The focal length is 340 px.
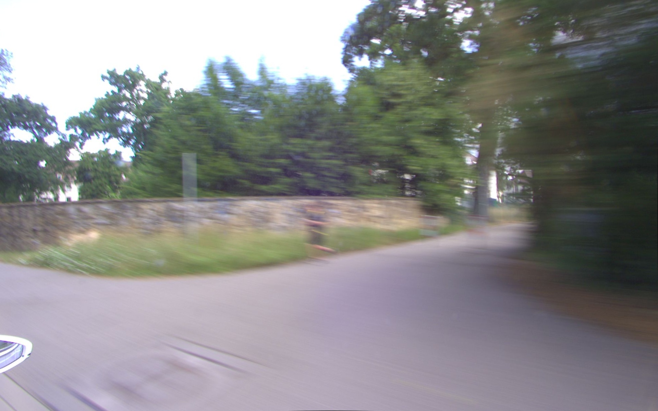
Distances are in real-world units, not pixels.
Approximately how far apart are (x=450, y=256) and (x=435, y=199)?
842cm

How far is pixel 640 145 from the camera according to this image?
373 centimetres

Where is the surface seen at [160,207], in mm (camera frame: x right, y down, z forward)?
(-6481, -177, 12936)

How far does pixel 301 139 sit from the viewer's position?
48.6 ft

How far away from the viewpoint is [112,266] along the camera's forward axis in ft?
26.5

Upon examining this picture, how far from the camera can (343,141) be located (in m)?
16.1

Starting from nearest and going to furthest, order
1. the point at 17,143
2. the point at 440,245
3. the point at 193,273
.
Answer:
the point at 193,273 → the point at 440,245 → the point at 17,143

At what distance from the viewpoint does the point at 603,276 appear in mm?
5268

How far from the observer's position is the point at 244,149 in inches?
611

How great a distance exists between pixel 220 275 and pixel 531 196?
29.6 ft

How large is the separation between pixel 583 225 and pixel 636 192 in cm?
188

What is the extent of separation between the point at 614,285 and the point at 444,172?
12848 millimetres

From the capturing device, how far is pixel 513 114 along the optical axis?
184 inches

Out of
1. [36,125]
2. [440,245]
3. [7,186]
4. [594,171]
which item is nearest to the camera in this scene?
[594,171]

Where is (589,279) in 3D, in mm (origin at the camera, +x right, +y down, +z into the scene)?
(4344, 1096, 5613)

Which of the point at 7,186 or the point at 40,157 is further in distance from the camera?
the point at 7,186

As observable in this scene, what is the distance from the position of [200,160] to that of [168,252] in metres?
8.50

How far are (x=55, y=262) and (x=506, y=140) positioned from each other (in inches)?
464

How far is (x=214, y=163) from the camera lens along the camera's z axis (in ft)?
45.9

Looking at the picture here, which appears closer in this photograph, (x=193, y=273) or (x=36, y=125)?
(x=193, y=273)

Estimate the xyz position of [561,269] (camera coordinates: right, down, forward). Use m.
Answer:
(3.83, 0.91, 5.55)

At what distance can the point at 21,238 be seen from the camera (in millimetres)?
13460

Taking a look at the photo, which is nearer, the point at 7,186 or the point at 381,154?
the point at 381,154
